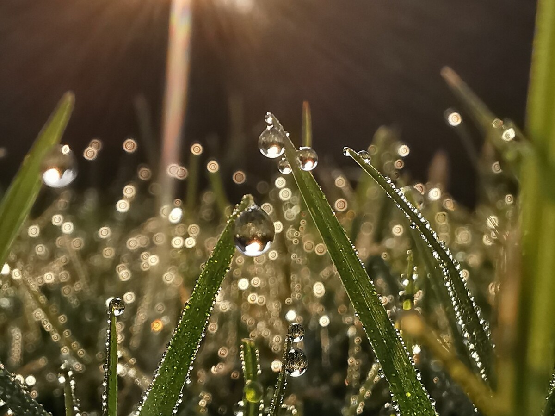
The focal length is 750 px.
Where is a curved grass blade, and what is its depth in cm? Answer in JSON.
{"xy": [448, 271], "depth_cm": 4.6}
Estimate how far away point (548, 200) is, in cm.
4.3
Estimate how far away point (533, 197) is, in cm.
4.4
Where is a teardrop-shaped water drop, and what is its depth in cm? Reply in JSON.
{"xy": [253, 232], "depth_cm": 4.6}
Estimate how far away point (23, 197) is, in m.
0.05
